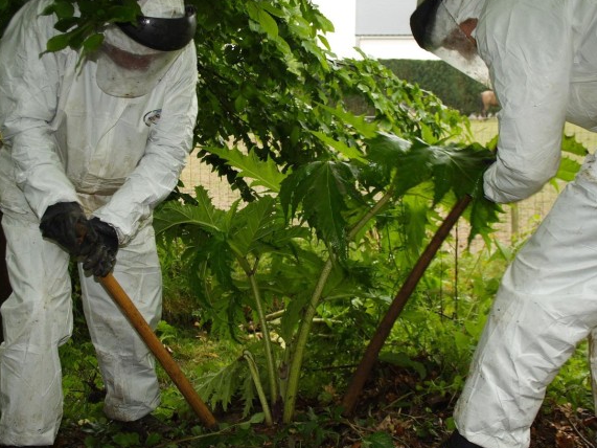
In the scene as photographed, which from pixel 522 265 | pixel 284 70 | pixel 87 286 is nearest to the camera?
pixel 522 265

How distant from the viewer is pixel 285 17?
4.12 m

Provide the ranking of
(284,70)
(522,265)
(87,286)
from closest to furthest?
(522,265) → (87,286) → (284,70)

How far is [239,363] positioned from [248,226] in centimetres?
70

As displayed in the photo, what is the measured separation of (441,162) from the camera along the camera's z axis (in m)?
2.83

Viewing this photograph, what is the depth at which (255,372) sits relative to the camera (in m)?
3.33

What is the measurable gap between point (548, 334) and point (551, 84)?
80 cm

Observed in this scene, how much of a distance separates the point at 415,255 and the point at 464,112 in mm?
19428

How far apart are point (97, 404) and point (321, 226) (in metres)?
1.56

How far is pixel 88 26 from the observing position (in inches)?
95.1

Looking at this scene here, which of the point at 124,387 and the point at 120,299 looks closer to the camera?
the point at 120,299

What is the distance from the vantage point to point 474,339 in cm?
384

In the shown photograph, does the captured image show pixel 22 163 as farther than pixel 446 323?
No

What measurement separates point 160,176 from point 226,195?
620cm

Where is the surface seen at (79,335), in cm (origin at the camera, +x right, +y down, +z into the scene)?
(-148, 75, 519)

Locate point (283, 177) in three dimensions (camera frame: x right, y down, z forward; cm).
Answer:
(-6, -20, 338)

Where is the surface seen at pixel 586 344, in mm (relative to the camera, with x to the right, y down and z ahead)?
(1699, 714, 4628)

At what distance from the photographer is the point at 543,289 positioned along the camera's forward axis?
2534 mm

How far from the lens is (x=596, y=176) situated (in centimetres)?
253

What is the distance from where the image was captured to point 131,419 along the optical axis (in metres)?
3.38

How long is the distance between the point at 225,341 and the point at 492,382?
2.63 metres

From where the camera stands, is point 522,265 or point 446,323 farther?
point 446,323

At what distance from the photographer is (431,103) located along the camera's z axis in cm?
511
